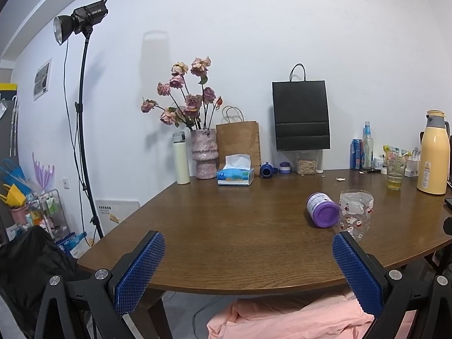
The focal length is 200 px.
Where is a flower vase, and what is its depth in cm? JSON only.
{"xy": [205, 153], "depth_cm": 91.6}
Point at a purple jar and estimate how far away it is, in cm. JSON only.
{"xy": [323, 211], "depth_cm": 40.4}
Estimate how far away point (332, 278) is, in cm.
25.6
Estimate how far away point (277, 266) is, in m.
0.31
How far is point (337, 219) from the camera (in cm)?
40.8
